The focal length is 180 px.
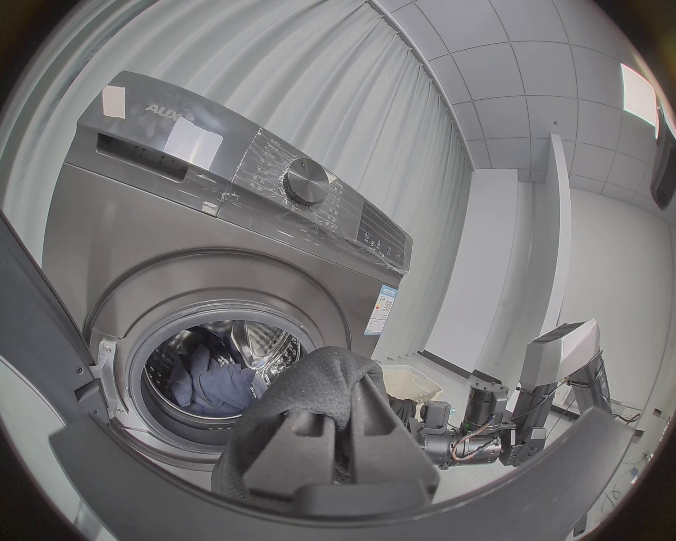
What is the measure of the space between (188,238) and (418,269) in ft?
5.51

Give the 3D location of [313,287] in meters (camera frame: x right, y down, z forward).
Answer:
(-0.038, 0.028, 0.273)

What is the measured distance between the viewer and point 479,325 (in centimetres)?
185.6

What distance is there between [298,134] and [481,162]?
9.981ft

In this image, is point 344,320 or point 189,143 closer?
point 189,143

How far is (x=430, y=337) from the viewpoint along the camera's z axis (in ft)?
7.24

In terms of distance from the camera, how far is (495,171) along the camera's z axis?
208.7 centimetres

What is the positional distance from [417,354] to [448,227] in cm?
166.7

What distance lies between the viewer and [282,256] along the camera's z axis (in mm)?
226

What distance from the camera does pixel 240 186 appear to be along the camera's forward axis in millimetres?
169

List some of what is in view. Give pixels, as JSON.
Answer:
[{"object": "garment", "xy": [310, 384]}]

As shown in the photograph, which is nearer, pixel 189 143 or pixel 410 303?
pixel 189 143

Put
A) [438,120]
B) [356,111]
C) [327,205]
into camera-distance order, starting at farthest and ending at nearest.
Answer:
[438,120]
[356,111]
[327,205]

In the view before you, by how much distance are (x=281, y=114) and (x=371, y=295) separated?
857 millimetres

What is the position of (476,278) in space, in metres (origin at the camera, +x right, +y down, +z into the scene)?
(1.799, 0.123, 2.024)

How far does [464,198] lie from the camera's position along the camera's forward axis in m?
2.21

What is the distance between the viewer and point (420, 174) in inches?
52.36

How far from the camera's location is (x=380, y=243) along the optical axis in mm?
323
